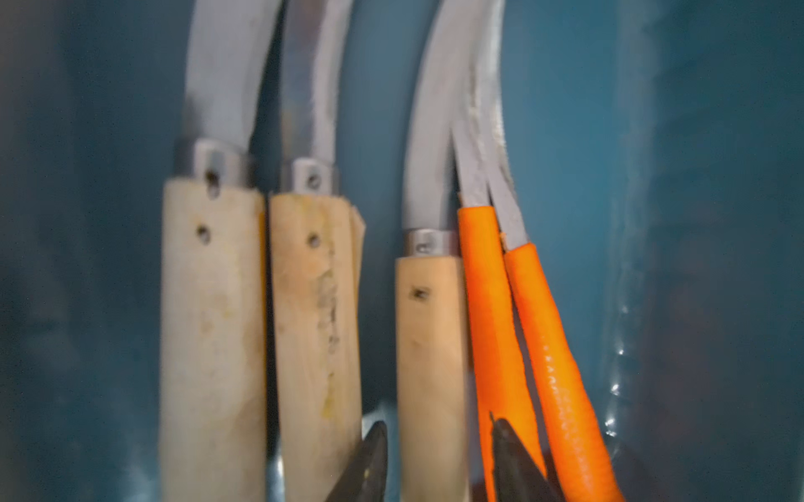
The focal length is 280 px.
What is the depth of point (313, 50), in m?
0.080
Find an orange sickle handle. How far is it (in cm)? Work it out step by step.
Pixel: (584, 471)
Edges: (537, 385), (579, 371)
Span in the image = √((579 − 537)² + (385 − 371)²) = 44 px
Actual span ≈ 1.9 cm
Depth = focal length × actual span ÷ span in the image = 280 × 1.9 ÷ 44 = 12.1 cm
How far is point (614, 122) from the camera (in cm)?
14.0
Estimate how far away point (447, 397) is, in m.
0.092
